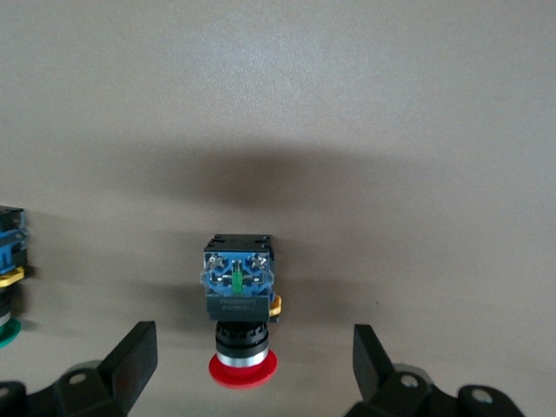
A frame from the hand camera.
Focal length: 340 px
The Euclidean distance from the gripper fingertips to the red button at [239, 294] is 20 mm.
